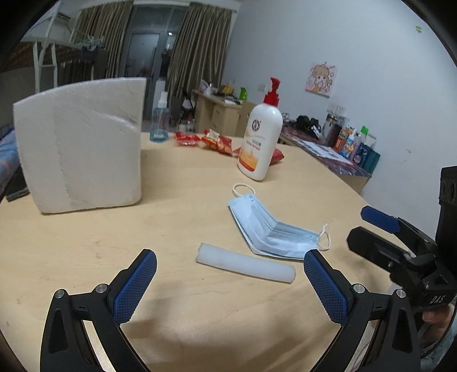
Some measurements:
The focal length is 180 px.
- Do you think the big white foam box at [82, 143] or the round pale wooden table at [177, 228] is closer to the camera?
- the big white foam box
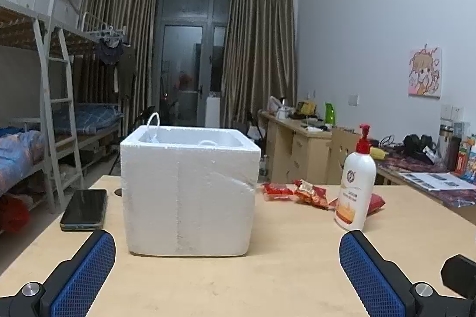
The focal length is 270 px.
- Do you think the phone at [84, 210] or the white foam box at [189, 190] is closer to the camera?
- the white foam box
